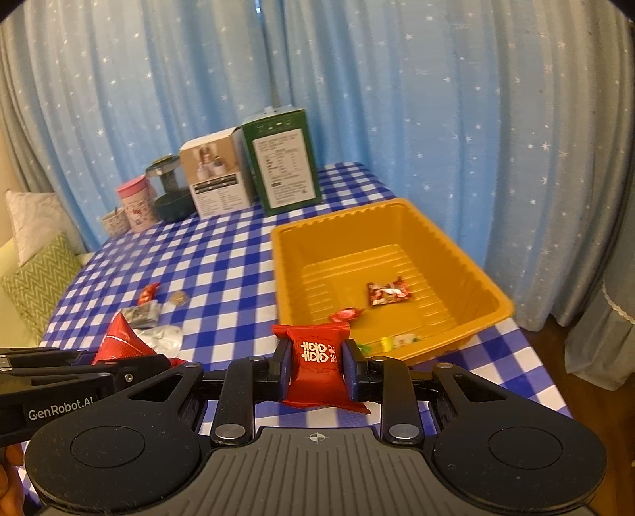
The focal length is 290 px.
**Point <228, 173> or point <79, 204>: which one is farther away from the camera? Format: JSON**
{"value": "point <79, 204>"}

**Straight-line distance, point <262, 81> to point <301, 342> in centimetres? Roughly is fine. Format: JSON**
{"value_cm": 81}

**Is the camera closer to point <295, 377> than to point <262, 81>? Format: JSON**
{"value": true}

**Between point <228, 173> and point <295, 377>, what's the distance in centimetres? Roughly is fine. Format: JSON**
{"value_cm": 60}

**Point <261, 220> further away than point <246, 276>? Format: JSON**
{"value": true}

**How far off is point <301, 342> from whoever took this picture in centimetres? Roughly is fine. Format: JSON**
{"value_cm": 14}

